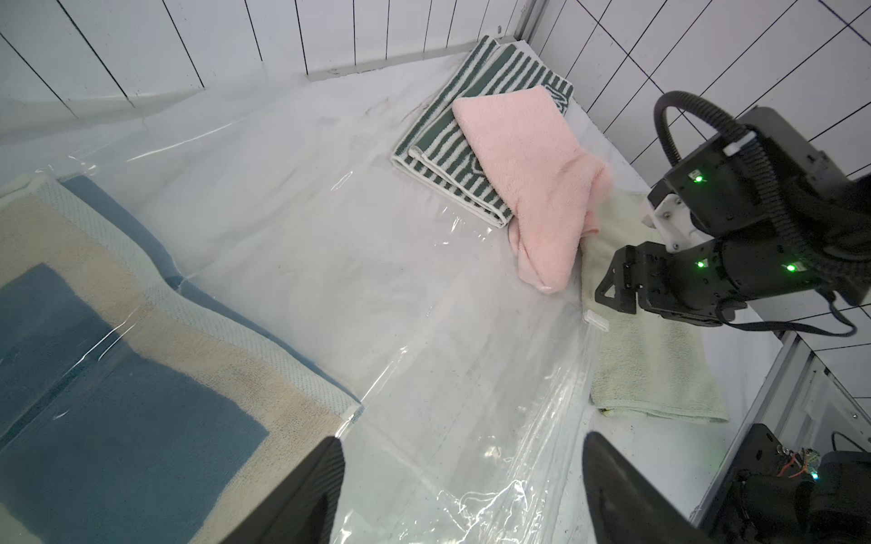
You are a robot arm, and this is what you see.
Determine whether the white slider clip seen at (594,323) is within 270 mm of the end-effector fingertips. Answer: No
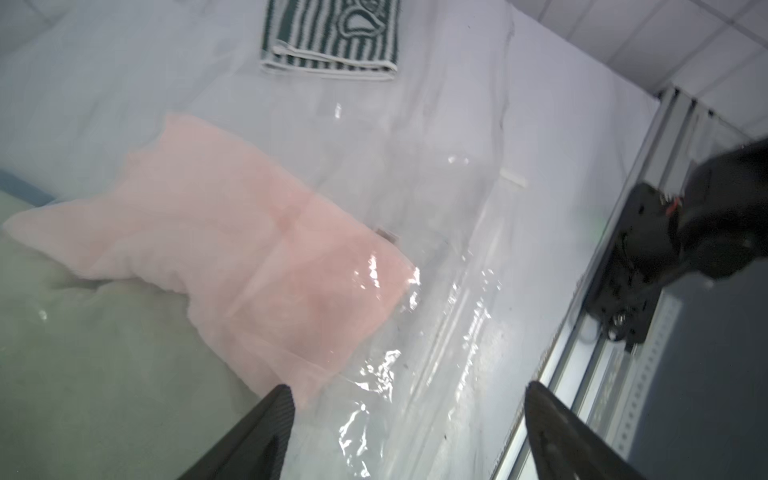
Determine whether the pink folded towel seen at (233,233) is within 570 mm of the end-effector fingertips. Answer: Yes
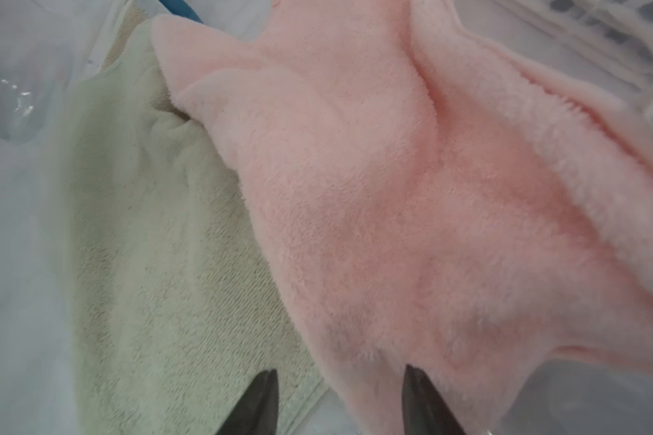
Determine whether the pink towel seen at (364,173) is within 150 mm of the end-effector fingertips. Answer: Yes
